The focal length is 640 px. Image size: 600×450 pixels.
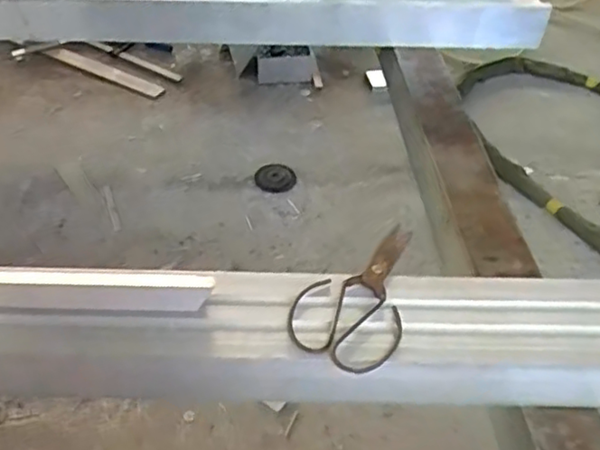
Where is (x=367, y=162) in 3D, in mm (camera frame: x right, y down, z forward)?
(170, -159, 1646)

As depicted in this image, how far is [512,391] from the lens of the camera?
60.9 cm

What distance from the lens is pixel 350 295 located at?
0.622 m

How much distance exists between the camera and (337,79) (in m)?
1.952

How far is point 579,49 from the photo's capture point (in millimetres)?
2067

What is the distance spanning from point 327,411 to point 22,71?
1.235m

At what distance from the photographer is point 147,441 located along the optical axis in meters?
1.039

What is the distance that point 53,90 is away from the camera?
5.651 feet

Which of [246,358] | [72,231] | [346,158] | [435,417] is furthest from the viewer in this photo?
[346,158]

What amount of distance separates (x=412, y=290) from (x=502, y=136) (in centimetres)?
114.2

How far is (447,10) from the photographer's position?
3.866 feet

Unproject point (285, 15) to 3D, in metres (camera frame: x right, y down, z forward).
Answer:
(-0.024, -0.360, 1.107)

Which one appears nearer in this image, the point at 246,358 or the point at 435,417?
the point at 246,358

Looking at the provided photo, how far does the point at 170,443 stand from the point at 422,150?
615mm

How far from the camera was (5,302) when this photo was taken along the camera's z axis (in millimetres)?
569

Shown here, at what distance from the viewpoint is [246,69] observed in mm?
1892

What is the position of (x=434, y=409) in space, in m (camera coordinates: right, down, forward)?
(0.219, 0.303, 1.070)

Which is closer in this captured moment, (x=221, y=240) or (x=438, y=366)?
(x=438, y=366)

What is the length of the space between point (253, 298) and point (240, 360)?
0.203 ft

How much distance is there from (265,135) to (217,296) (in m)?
1.251

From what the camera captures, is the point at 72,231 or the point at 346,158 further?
the point at 346,158

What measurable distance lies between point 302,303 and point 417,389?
131 mm

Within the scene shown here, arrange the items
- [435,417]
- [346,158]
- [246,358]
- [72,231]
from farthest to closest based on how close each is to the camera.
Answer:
[346,158] > [72,231] > [435,417] > [246,358]
